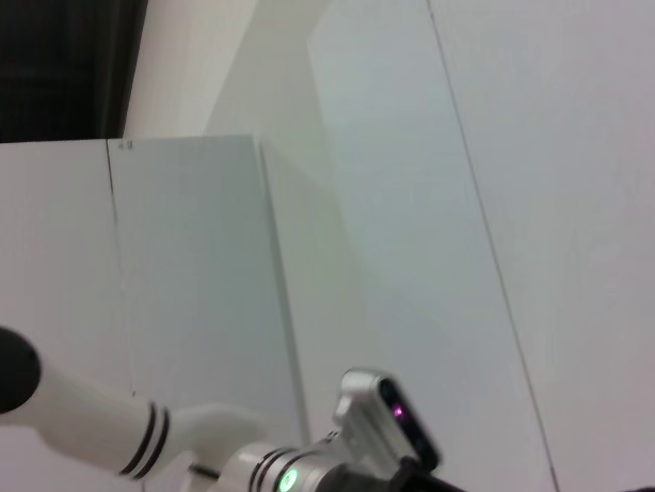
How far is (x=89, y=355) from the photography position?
4.562 ft

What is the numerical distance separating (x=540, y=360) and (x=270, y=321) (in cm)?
81.7

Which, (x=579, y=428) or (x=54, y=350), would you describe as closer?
(x=579, y=428)

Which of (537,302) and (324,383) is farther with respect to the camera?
(324,383)

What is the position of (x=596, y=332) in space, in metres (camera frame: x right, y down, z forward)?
(0.272, 0.087, 0.657)

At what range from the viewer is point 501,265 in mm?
775

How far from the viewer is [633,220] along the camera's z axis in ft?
2.02

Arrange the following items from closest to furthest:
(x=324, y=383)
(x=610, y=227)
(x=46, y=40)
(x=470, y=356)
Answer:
(x=610, y=227)
(x=470, y=356)
(x=324, y=383)
(x=46, y=40)

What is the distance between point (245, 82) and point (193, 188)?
30.5 cm

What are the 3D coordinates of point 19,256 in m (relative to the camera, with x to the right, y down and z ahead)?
(-0.674, 0.023, 1.431)

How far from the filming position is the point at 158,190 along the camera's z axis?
1522mm

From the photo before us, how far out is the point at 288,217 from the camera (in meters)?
1.40

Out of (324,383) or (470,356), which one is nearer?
(470,356)

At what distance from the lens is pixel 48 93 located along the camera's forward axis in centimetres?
422.0

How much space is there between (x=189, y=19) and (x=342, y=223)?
1.29 m

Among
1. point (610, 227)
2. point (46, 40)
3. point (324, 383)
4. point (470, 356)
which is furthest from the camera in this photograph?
point (46, 40)

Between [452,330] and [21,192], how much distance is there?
1.07 m

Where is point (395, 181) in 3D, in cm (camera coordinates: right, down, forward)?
(10.3, -9.8, 98.4)

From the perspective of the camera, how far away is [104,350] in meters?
1.40

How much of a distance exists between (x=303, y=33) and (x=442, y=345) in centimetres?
69.7

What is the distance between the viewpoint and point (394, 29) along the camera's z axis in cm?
96.3

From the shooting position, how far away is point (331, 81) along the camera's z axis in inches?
45.94

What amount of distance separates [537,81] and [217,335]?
3.101 ft
